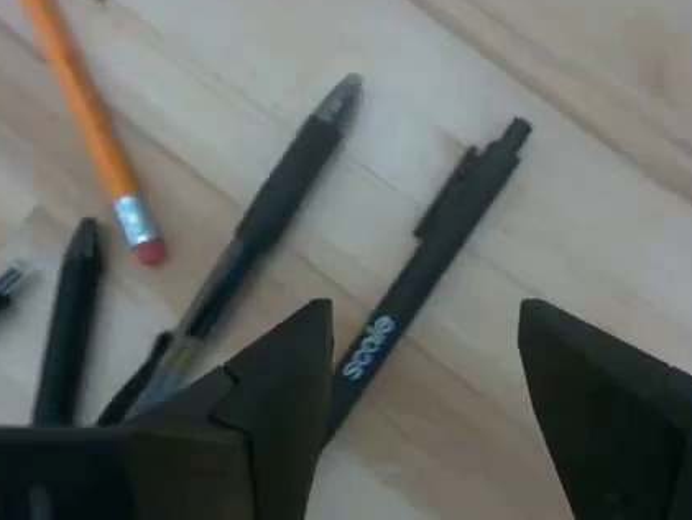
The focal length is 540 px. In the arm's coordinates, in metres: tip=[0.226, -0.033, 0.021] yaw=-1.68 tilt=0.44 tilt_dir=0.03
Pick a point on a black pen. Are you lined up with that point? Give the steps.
Black pen: at (416, 280)
Where the gripper would land: (425, 307)
Offset right in the picture ≈ -0.003 m
Offset up in the picture ≈ 0.007 m
Picture right, in the arm's axes = (cos(yaw), sin(yaw)) = (cos(-1.68), sin(-1.68)) = (-0.109, -0.994)
Picture up, in the arm's axes = (-sin(yaw), cos(yaw)) = (0.994, -0.109)
Move = offset right × picture right + offset up × picture up = -0.003 × (-0.109, -0.994) + 0.007 × (0.994, -0.109) = (0.007, 0.002) m
Goal = tip + move = (0.226, -0.033) + (0.007, 0.002) = (0.233, -0.031) m
Distance to move = √(0.007² + 0.002²) = 0.007 m
Lined up (within 0.02 m)? 0.007 < 0.02, so yes
